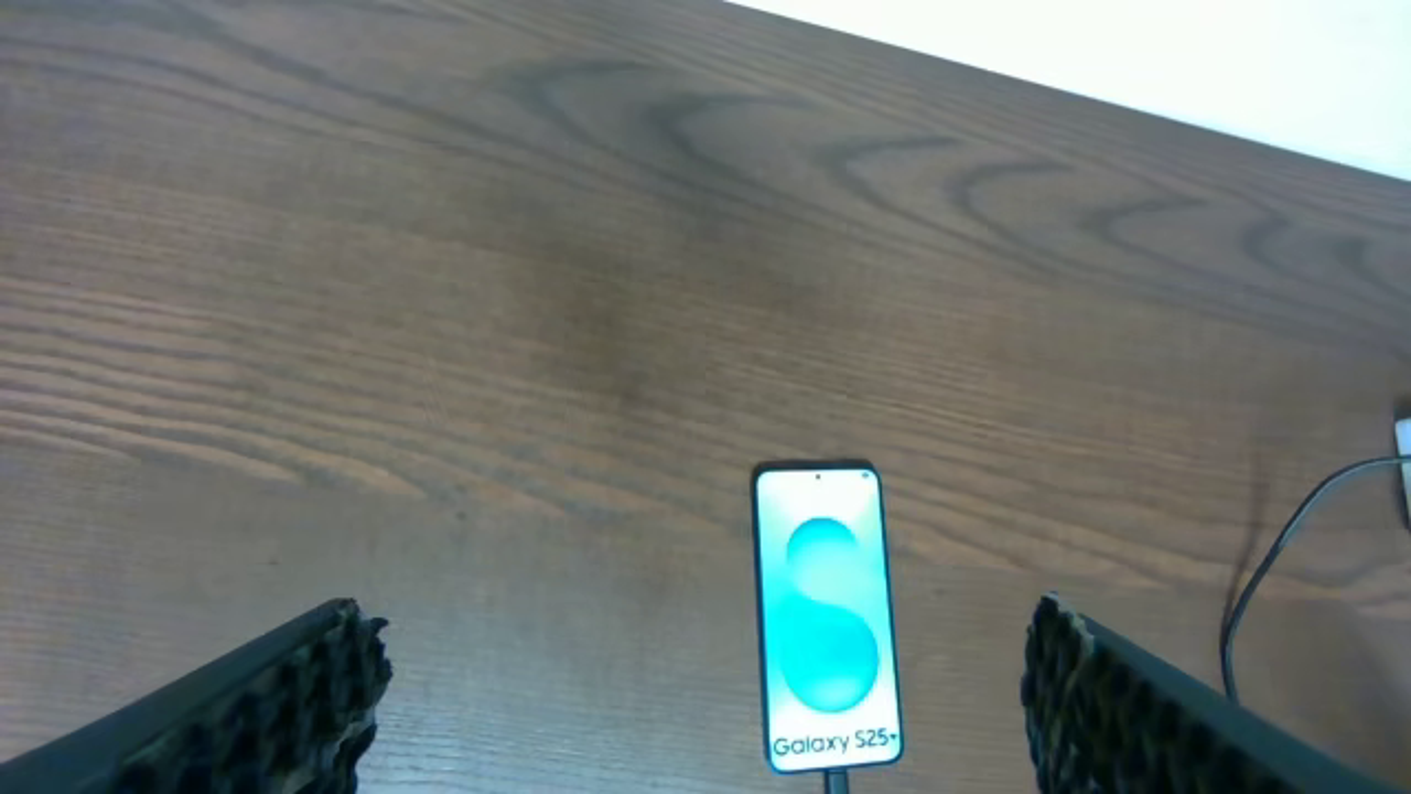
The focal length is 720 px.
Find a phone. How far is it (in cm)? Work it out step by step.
Pixel: (830, 691)
Edges: (760, 618), (892, 609)
Apparent size = sqrt((892 - 760)^2 + (618 - 609)^2) = 132 px
Actual size: about 7.4 cm
Depth = focal length * actual size / apparent size = 720 * 7.4 / 132 = 40.4 cm
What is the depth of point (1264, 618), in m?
0.45
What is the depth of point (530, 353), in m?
0.40
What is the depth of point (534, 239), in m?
0.41
